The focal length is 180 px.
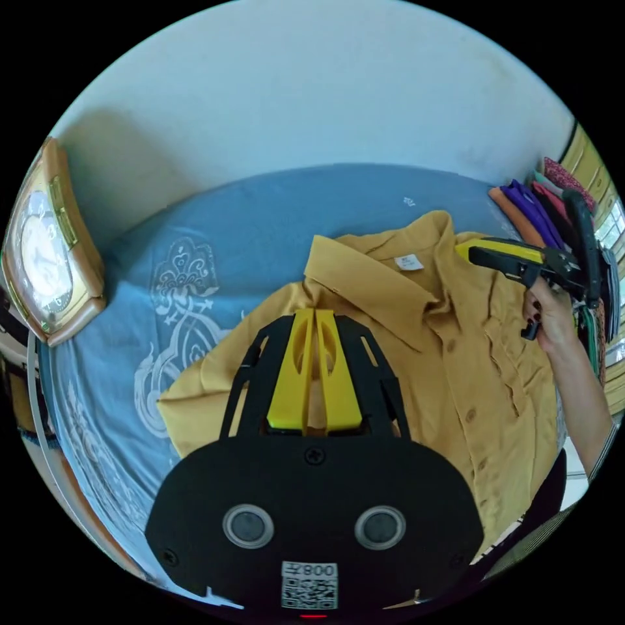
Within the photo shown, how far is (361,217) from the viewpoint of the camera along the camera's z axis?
0.295 metres

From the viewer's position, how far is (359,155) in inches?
13.55

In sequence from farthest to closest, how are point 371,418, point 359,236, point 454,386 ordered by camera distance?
1. point 359,236
2. point 454,386
3. point 371,418

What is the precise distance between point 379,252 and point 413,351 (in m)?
0.159

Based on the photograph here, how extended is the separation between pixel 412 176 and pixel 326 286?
0.447m

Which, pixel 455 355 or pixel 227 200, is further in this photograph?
pixel 227 200

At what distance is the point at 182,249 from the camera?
0.264 m

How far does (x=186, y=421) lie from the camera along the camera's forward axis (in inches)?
6.94

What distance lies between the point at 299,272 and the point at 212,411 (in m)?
0.214

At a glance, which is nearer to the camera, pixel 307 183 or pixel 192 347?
pixel 192 347

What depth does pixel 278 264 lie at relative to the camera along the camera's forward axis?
260mm

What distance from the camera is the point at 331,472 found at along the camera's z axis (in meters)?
0.043

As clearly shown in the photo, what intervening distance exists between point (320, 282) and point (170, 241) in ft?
1.001

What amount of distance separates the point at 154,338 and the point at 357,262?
317mm

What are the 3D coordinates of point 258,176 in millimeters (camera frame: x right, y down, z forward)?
(-123, -315, 325)

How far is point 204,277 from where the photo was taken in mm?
250

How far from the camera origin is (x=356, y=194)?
1.032ft

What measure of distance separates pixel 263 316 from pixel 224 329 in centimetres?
6.5

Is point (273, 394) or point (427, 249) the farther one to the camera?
point (427, 249)

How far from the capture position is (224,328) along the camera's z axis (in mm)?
230

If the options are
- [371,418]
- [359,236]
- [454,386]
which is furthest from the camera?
[359,236]

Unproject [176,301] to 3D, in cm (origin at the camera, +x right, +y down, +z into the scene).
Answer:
(-21.3, -2.7, 23.6)

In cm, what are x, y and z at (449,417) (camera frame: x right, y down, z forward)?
(19.9, 14.5, 20.1)
